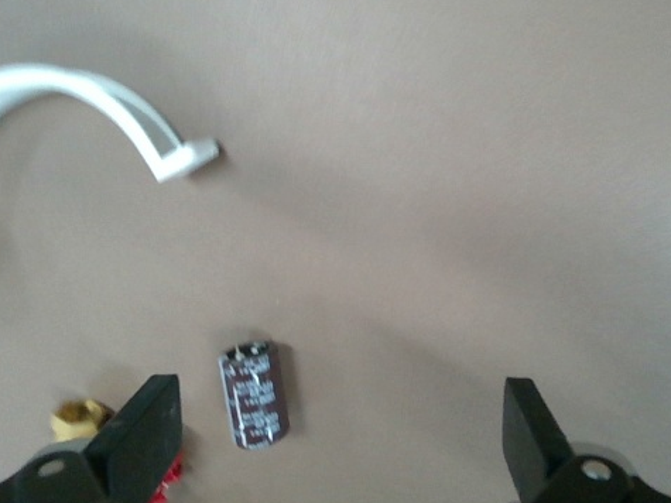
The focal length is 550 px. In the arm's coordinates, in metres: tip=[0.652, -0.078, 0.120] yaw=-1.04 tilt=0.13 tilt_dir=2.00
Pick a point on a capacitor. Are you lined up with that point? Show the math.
Capacitor: pixel (253, 396)
Where the gripper would land: (387, 301)
Error right in the image: about -0.067 m
Error up in the image: about -0.045 m
Image right, in the arm's axes = (cos(yaw), sin(yaw)) = (cos(-1.04), sin(-1.04)) = (0.506, -0.862)
Image up, in the arm's axes = (-sin(yaw), cos(yaw)) = (0.862, 0.506)
Move = error right * image right + error up * image up = -0.067 * (0.506, -0.862) + (-0.045) * (0.862, 0.506) = (-0.073, 0.035) m
Goal = tip + move = (0.652, -0.078) + (-0.073, 0.035) = (0.579, -0.043) m
Length of the move = sqrt((-0.073)^2 + 0.035^2) = 0.081 m
Lined up (within 0.02 m)? 0.081 >= 0.02, so no
